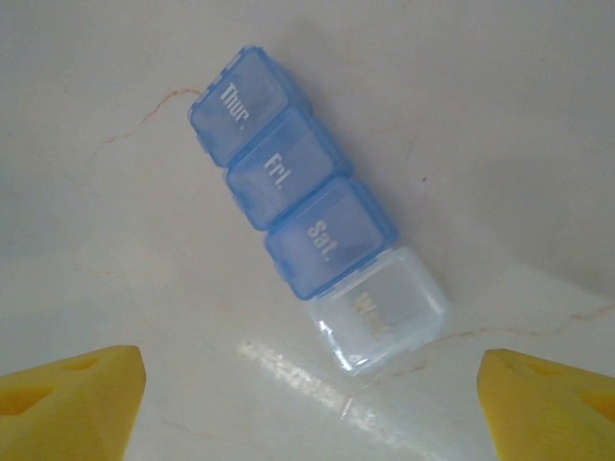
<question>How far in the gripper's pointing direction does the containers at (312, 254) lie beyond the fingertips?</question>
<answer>0.040 metres</answer>
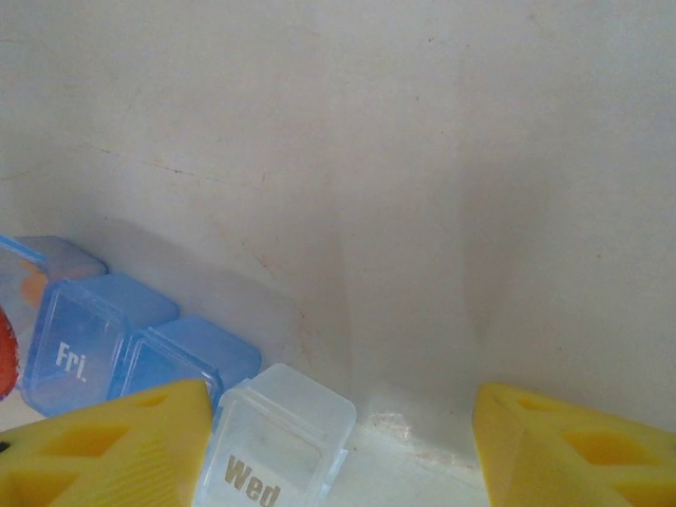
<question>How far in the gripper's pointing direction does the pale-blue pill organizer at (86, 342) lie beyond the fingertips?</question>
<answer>0.015 metres</answer>
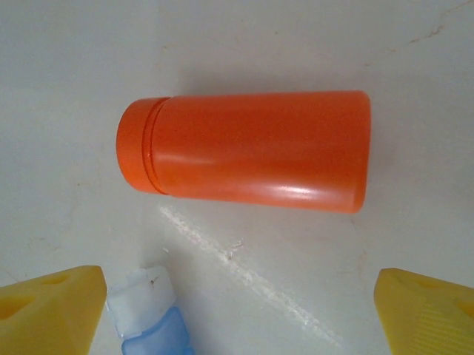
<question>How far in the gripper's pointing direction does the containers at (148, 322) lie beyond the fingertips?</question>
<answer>0.041 metres</answer>
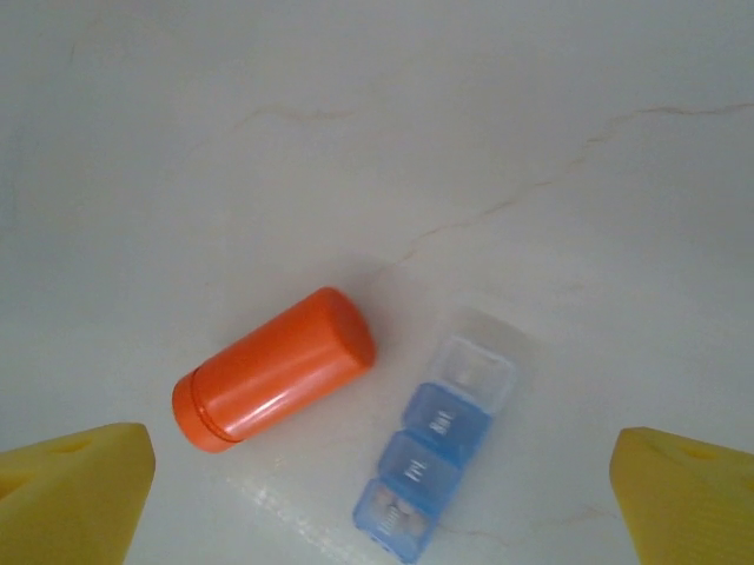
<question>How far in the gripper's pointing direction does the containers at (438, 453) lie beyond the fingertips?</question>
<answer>0.100 metres</answer>
